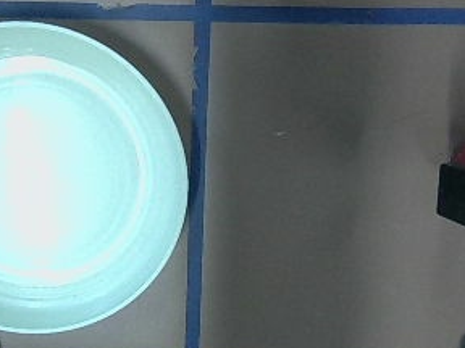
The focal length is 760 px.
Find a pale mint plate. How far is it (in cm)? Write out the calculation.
Position in the image: (26, 161)
Opposite edges: (25, 23), (25, 332)
Apparent size = 332 - 23 = 309 px
Actual size ~ 19.5 cm
Depth = focal length * actual size / apparent size = 760 * 19.5 / 309 = 48.0 cm
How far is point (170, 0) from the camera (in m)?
0.451
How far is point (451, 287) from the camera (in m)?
0.501
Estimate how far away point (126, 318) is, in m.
0.511
